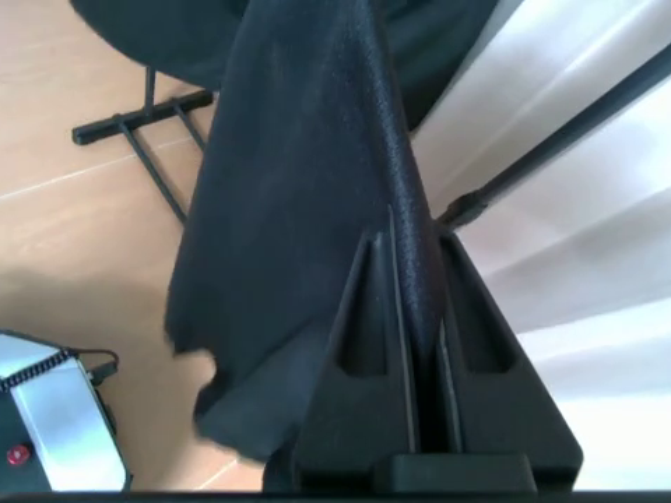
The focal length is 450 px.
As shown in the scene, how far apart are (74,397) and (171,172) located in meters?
0.617

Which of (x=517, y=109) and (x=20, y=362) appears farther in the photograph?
(x=20, y=362)

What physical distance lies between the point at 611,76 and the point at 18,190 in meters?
1.194

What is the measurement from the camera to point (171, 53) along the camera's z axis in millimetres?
678

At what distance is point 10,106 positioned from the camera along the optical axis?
1.127 metres

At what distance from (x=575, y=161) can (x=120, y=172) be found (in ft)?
3.444

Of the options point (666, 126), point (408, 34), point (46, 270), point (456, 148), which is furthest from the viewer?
point (46, 270)

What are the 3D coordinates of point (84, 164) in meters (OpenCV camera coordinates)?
(-0.613, -0.214, 1.149)

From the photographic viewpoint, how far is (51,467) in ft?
2.691

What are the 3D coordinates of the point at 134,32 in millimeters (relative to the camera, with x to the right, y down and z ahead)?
(-276, -302, 640)

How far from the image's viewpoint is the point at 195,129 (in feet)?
4.335

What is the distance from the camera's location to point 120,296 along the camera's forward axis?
3.544 ft

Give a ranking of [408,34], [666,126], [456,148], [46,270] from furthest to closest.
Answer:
[46,270] > [456,148] > [408,34] > [666,126]

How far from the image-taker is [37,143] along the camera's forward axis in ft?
3.677

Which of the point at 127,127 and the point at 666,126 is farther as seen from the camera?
the point at 127,127

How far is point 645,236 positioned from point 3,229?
1234 mm

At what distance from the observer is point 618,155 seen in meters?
0.573

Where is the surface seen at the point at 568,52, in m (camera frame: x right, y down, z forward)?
(0.313, -0.268, 0.575)

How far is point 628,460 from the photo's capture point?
29.96 inches

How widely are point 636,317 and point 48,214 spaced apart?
3.934 ft

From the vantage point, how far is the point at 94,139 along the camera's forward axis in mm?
1179

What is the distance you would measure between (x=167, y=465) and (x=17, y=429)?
30.2 cm
